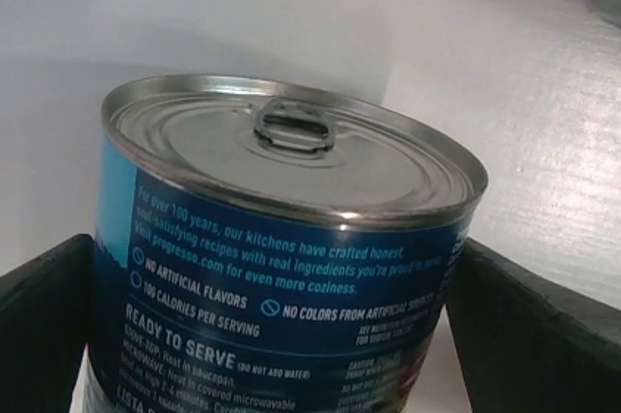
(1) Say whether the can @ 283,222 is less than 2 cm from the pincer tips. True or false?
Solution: False.
